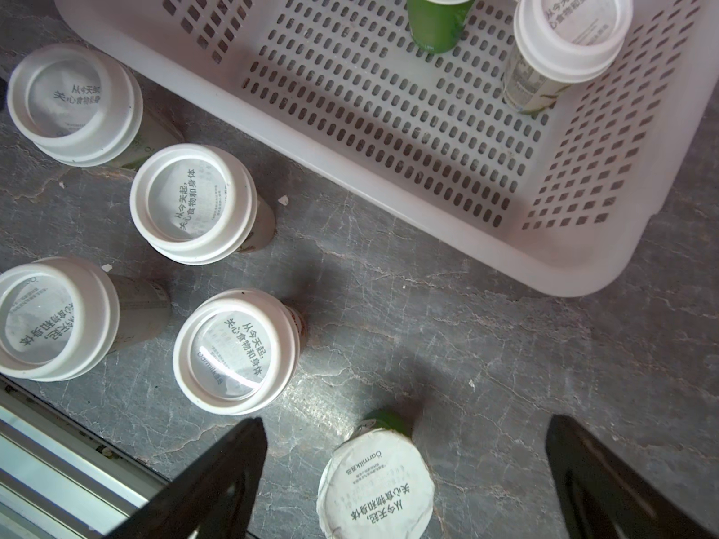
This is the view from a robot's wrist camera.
What lateral direction in this image must the green cup at pixel 438,17 travel to become aligned with the gripper?
left
The yogurt cup at pixel 61,313 is the target. Which way does the green cup at pixel 438,17 have to move in the image to reach it, right or left?
left
Which side of the image would the white perforated basket at pixel 540,193 move toward on its way to the yogurt cup at pixel 61,313, the left or the right?
left
Would the fingertips undershoot the green cup at pixel 438,17 if the gripper advanced 0.5 metres? Return a boolean.
false
